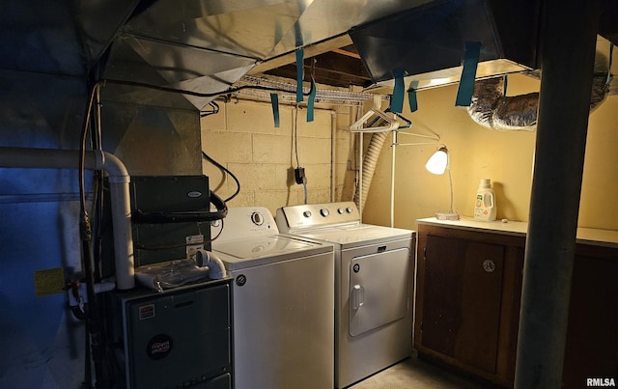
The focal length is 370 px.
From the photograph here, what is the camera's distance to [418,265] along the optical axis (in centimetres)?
271

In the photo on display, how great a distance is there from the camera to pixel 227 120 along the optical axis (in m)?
2.69

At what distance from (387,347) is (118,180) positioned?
2.11 metres

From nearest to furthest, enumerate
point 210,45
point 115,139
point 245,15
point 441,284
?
point 245,15 → point 210,45 → point 115,139 → point 441,284

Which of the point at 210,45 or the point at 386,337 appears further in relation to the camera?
the point at 386,337

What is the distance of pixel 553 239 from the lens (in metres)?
1.18

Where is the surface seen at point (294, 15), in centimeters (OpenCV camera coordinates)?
(-5, -56, 116)

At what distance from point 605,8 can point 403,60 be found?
723 mm

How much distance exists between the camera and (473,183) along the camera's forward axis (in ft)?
9.19

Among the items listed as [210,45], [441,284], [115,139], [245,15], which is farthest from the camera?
[441,284]

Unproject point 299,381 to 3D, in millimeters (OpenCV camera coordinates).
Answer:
(-54, 1095, 2154)

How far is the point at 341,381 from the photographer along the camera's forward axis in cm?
238

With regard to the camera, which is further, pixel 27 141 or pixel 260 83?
pixel 260 83

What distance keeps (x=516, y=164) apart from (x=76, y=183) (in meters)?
2.64

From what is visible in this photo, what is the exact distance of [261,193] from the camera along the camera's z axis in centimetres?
295

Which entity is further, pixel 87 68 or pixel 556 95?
pixel 87 68

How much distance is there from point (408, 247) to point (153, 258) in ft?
5.72

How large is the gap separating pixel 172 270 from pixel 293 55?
1253mm

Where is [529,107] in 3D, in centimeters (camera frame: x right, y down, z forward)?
(127, -50, 212)

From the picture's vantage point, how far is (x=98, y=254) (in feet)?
5.32

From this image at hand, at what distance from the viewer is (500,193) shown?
8.72 ft

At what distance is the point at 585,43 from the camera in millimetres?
1152

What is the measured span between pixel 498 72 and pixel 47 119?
1831mm
